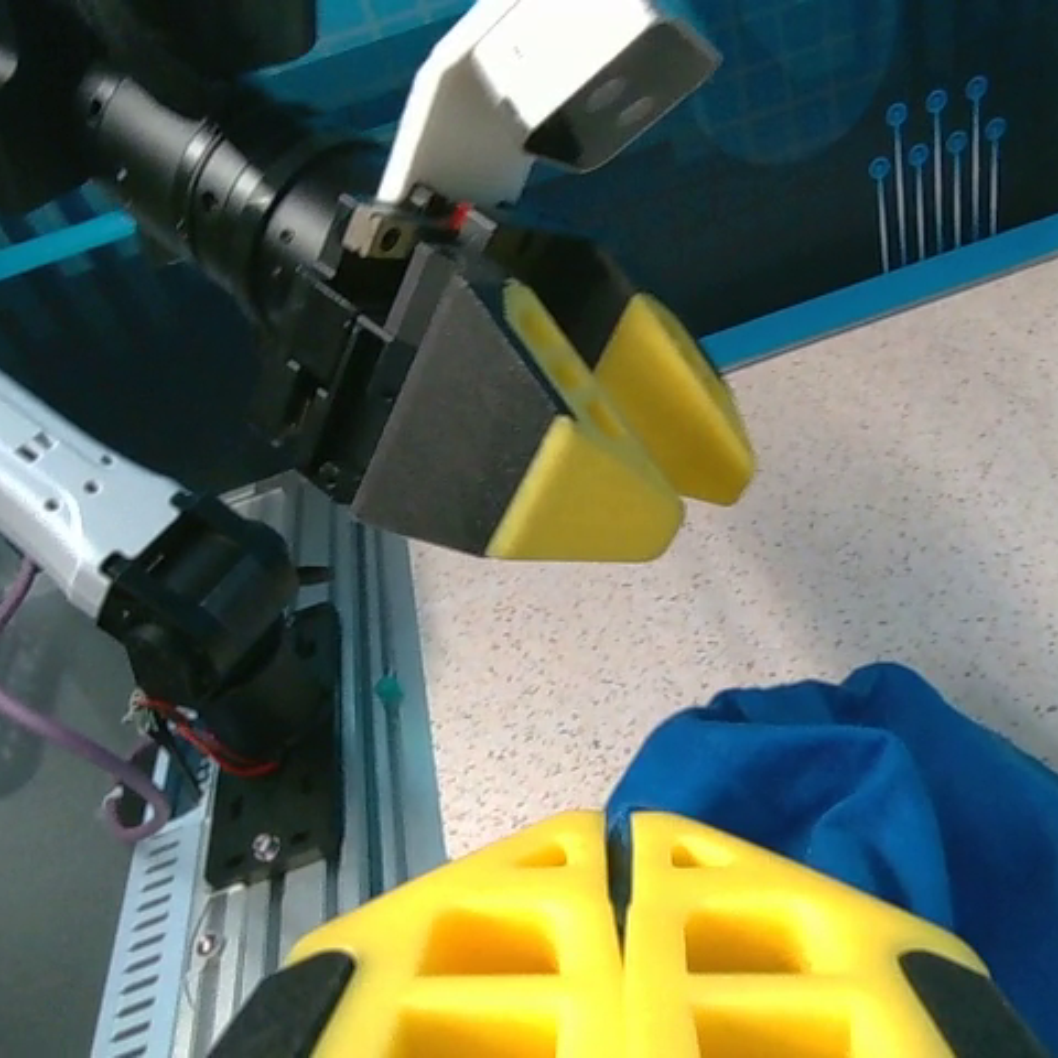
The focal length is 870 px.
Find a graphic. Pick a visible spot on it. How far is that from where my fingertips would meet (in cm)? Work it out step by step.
Where the fingertips would meet: at (624, 858), depth ≈ 9.3 cm
Graphic: at (933, 181), depth ≈ 76.1 cm
Forward = object depth − fingertip depth = 76.1 − 9.3 = 66.8 cm
Right of the fingertips ≈ 28.4 cm
Down from the fingertips ≈ -35.1 cm
Total distance = √(forward² + right² + down²) = √(66.8² + 28.4² + (-35.1)²) = 80.6 cm
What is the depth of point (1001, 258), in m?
0.77
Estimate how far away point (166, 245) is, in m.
0.23
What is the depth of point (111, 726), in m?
0.56
